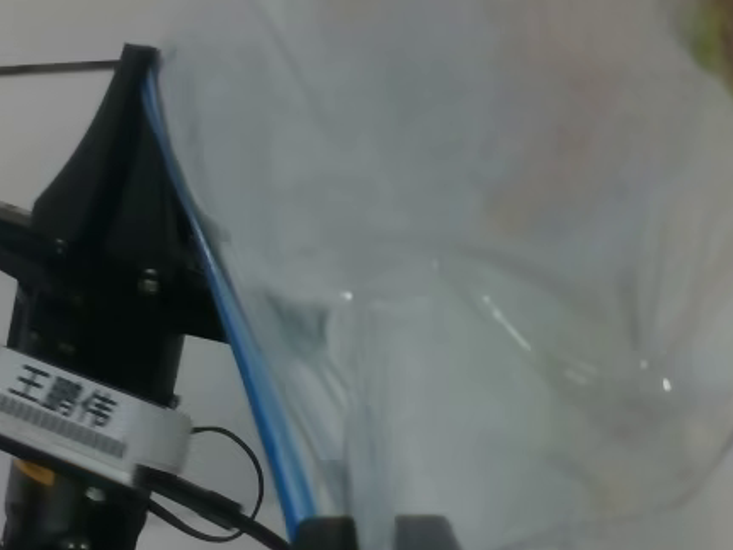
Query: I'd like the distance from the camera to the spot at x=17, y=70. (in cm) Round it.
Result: 52 cm
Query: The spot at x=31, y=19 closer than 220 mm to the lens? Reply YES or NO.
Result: NO
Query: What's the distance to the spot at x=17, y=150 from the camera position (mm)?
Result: 536 mm
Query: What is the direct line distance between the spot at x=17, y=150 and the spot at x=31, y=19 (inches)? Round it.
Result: 3 in
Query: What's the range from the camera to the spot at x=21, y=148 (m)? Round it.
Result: 0.54 m
